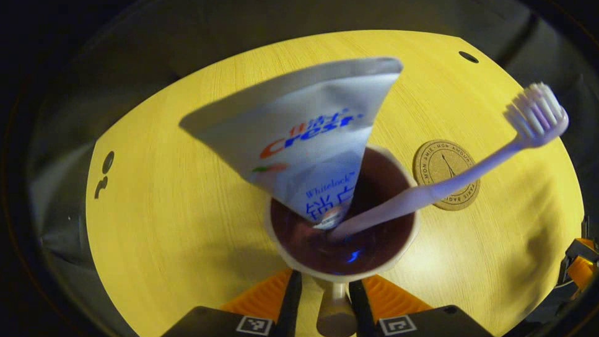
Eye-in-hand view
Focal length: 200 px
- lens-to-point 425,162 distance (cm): 19.1
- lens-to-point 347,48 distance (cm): 28.9
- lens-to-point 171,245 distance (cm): 19.5
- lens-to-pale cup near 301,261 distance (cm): 8.4
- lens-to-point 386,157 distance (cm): 9.9
